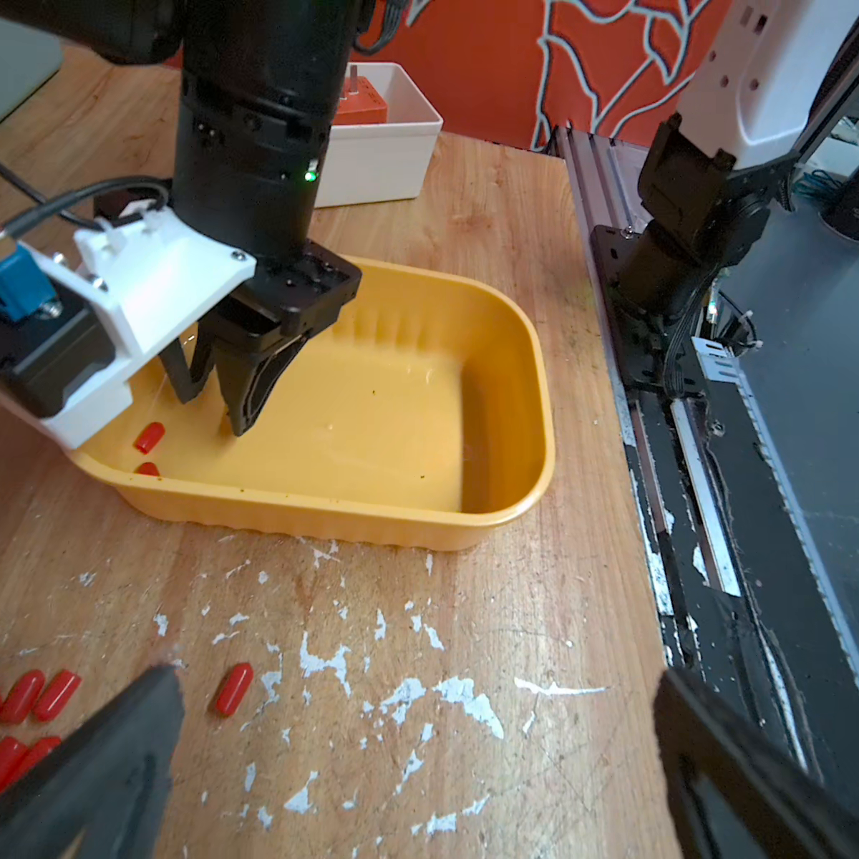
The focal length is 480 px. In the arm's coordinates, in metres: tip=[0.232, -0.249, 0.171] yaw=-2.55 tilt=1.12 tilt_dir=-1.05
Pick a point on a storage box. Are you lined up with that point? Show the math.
Storage box: pixel (376, 162)
Going straight down, the gripper lands at: (357, 753)
Gap right in the picture ≈ -0.014 m (measured in the arm's xy plane; from this camera angle, the point appears right of the landing spot)
Gap up in the picture ≈ 0.410 m
Picture right, in the arm's axes = (cos(yaw), sin(yaw)) = (cos(-2.55), sin(-2.55)) = (-0.830, -0.558)
Picture up, in the arm's axes = (-sin(yaw), cos(yaw)) = (0.558, -0.830)
Move = gap right × picture right + gap up × picture up = -0.014 × (-0.830, -0.558) + 0.410 × (0.558, -0.830) = (0.240, -0.332) m
Goal = tip + move = (0.232, -0.249) + (0.240, -0.332) = (0.472, -0.581) m
Length of the move = √(0.240² + (-0.332)²) = 0.410 m
Lined up (within 0.02 m)? 0.410 ≥ 0.02, so no
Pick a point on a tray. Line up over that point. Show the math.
Tray: pixel (400, 442)
Going straight down, the gripper lands at: (357, 753)
Gap right in the picture ≈ 0.018 m
Gap up in the picture ≈ 0.159 m
Picture right, in the arm's axes = (cos(yaw), sin(yaw)) = (cos(-2.55), sin(-2.55)) = (-0.830, -0.558)
Picture up, in the arm's axes = (-sin(yaw), cos(yaw)) = (0.558, -0.830)
Move = gap right × picture right + gap up × picture up = 0.018 × (-0.830, -0.558) + 0.159 × (0.558, -0.830) = (0.074, -0.142) m
Goal = tip + move = (0.232, -0.249) + (0.074, -0.142) = (0.306, -0.391) m
Length of the move = √(0.074² + (-0.142)²) = 0.160 m
Lined up before moving (within 0.02 m)? 0.160 ≥ 0.02, so no
